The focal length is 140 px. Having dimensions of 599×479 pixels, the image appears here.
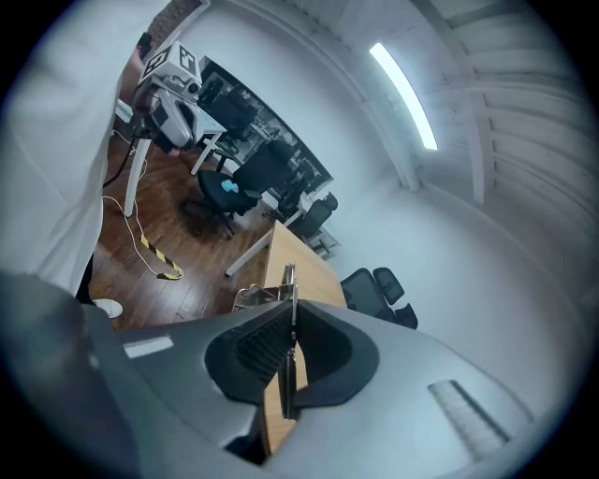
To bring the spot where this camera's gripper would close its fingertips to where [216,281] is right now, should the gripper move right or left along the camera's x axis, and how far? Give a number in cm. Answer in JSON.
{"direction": "left", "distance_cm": 59.7}

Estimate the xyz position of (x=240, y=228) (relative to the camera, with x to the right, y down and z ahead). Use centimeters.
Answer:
(-64.0, -10.6, 144.7)

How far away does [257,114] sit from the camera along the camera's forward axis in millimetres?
1610

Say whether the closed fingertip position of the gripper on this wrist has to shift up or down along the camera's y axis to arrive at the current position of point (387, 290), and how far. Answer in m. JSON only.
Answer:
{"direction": "down", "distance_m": 0.323}

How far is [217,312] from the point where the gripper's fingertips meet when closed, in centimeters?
96.7

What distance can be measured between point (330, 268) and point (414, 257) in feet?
2.869

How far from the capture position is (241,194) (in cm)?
112.2

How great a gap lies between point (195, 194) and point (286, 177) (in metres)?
0.936

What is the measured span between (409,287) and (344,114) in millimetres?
2281

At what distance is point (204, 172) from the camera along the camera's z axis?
90.7cm

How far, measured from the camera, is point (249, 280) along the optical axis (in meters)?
1.160

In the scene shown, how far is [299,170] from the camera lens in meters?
2.070

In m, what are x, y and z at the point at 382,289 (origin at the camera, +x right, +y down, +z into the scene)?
(0.612, 0.378, 0.924)

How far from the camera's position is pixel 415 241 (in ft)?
4.017

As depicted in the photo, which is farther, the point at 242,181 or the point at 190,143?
the point at 242,181

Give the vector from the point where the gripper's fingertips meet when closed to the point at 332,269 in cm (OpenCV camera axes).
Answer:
(27.8, 20.4, 101.6)

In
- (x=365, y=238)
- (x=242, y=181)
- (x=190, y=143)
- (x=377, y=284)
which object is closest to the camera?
(x=190, y=143)

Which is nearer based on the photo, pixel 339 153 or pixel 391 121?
pixel 391 121

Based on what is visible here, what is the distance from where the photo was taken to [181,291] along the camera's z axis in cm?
68.1

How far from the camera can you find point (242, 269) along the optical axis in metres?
1.171

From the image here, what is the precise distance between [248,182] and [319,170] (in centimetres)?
128.6

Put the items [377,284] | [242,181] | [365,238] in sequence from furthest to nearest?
[365,238]
[242,181]
[377,284]

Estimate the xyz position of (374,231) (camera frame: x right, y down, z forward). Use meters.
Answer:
(0.943, -0.089, 1.643)

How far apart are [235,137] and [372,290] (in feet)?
8.532

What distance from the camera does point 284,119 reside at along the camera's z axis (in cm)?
162.4

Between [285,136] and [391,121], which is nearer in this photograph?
[391,121]

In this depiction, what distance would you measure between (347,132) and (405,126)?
787 millimetres
